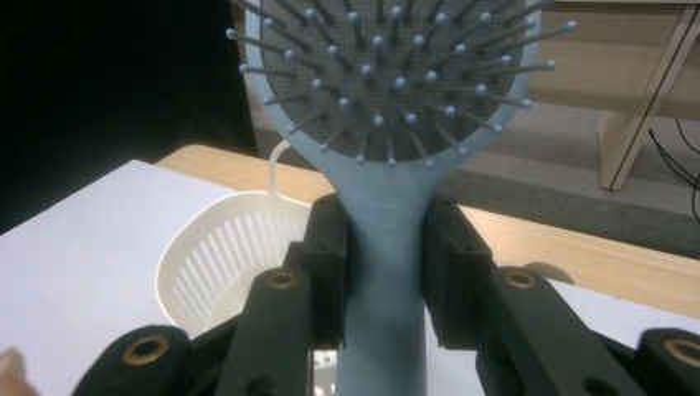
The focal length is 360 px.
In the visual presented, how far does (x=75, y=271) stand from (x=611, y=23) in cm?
154.8

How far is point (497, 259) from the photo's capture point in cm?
36.1

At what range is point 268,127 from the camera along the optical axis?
1.859 meters

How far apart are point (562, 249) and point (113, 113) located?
1.287 m

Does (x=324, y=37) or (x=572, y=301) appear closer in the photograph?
(x=324, y=37)

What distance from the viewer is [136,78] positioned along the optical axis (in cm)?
117.8

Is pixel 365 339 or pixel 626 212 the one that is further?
pixel 626 212

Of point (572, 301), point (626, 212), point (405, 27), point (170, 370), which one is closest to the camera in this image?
point (170, 370)

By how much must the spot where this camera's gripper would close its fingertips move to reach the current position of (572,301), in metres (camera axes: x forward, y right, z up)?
(0.183, 0.176, -0.079)

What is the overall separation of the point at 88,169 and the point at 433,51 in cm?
133.7

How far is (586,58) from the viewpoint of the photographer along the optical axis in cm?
127.9

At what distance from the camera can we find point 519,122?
2026 millimetres

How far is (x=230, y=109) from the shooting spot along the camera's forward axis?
1.503 meters

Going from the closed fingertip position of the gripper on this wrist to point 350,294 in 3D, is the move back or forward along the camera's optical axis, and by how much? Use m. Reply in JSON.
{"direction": "back", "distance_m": 0.020}

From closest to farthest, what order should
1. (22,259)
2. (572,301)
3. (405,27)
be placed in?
(405,27) < (572,301) < (22,259)

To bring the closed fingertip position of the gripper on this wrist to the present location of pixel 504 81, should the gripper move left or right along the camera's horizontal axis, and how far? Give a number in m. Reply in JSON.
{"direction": "right", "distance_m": 0.026}

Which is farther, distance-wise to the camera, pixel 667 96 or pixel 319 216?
pixel 667 96

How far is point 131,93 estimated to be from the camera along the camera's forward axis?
117.7cm

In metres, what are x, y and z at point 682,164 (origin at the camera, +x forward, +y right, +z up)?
(1.562, 1.460, 0.148)

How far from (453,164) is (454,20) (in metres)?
0.031

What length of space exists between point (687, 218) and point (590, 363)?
5.778 feet

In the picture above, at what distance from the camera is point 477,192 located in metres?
1.543

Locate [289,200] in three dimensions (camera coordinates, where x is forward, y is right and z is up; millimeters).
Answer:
(253, -42, -2)

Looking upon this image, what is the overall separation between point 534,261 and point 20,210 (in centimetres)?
126.4

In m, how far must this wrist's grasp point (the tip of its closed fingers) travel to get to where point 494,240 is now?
0.312

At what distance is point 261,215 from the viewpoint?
27.3cm

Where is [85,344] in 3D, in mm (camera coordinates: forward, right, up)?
(289, -215, -119)
